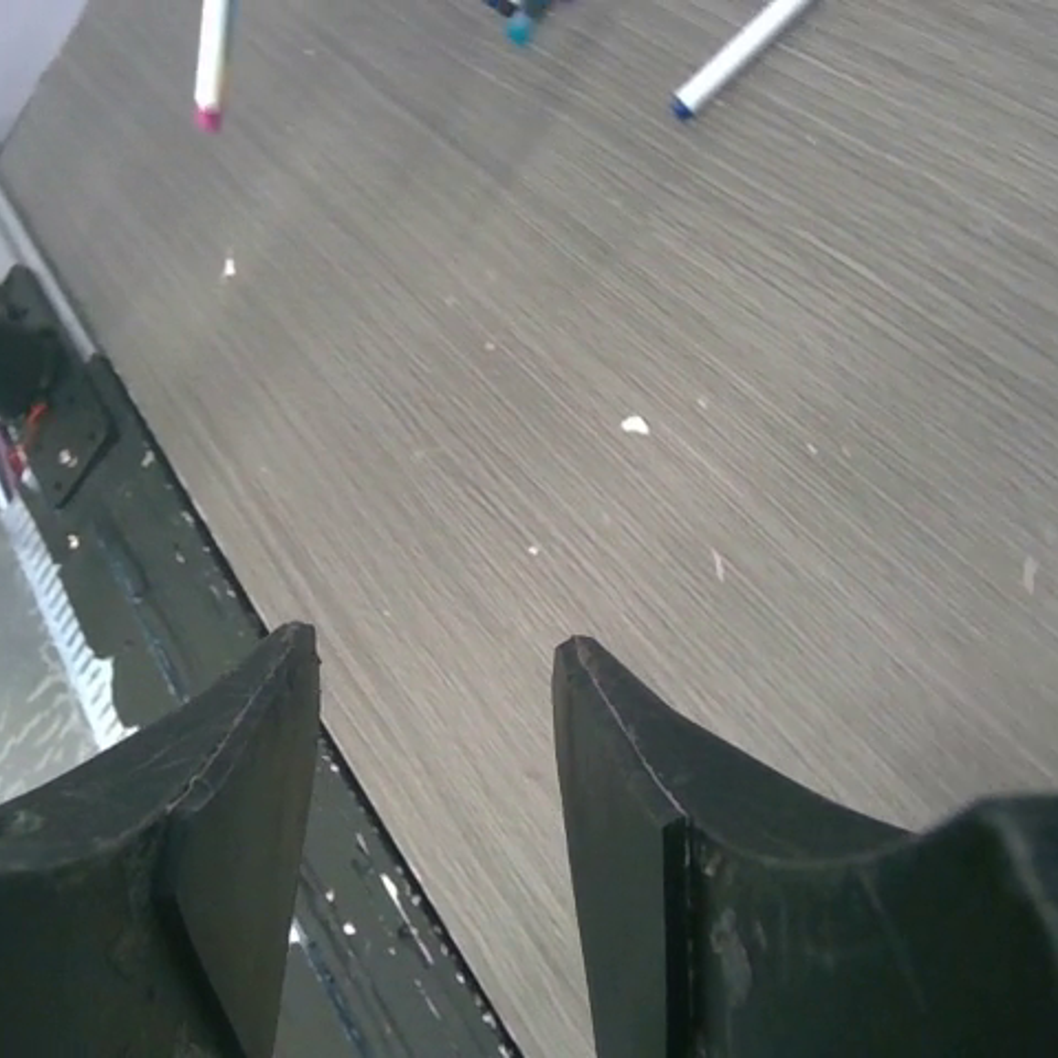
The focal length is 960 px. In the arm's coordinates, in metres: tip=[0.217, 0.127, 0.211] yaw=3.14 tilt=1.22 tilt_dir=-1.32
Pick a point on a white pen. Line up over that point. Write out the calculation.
White pen: at (713, 71)
Going straight down, the gripper lands at: (790, 731)
Error right in the image: about 0.001 m
Error up in the image: about 0.248 m
Image right, in the arm's axes = (cos(yaw), sin(yaw)) = (cos(3.14), sin(3.14)) = (-1.000, 0.002)
Image up, in the arm's axes = (-sin(yaw), cos(yaw)) = (-0.002, -1.000)
Move = error right * image right + error up * image up = 0.001 * (-1.000, 0.002) + 0.248 * (-0.002, -1.000) = (-0.001, -0.248) m
New position = tip + move = (0.217, 0.127) + (-0.001, -0.248) = (0.216, -0.121) m
Distance to move = sqrt((-0.001)^2 + (-0.248)^2) = 0.248 m
Already lined up (within 0.02 m)? 0.248 >= 0.02, so no
